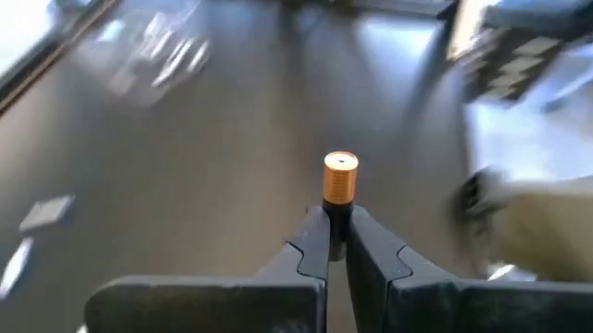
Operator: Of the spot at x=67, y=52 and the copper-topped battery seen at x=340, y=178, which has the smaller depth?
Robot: copper-topped battery seen at x=340, y=178
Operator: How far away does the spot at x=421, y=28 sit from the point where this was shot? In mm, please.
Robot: 613
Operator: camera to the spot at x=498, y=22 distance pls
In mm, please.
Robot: 590
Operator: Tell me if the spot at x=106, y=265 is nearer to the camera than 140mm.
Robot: No
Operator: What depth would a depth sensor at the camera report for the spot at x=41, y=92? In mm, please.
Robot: 499
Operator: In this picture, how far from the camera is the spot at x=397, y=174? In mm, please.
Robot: 425
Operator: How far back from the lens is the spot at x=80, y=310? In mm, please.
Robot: 325
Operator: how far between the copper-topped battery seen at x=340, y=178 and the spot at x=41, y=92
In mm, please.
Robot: 617
